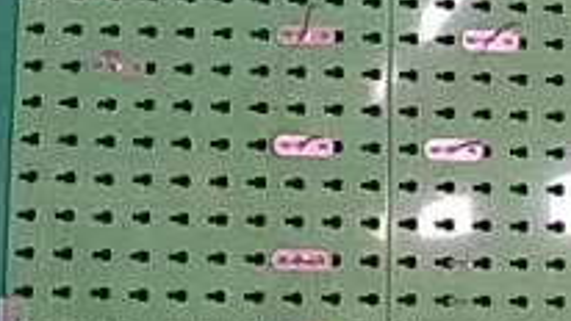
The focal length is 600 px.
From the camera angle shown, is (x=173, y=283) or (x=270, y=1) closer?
(x=173, y=283)

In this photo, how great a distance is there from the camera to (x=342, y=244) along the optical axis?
0.78 metres

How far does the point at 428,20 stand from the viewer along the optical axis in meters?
0.82

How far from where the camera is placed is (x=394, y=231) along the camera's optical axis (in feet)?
2.58

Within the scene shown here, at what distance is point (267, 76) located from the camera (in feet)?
2.71

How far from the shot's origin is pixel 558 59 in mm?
829

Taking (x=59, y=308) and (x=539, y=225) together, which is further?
(x=539, y=225)

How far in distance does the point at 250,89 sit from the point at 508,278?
0.42 meters

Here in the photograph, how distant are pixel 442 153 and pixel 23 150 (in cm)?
55.0

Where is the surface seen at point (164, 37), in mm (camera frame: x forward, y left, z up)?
(802, 161, 162)

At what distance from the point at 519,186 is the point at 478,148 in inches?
3.05

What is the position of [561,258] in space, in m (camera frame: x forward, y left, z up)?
(0.795, -0.365, -0.131)

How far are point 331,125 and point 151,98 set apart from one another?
0.24 meters

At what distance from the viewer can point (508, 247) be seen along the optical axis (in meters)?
0.79

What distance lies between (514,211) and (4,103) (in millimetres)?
674

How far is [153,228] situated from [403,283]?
33.3cm

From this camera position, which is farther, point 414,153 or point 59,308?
point 414,153

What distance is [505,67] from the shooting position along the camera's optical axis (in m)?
0.82

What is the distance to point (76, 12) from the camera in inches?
31.49

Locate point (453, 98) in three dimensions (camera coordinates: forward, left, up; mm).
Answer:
(814, -222, 82)

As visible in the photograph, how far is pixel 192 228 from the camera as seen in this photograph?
76.9cm
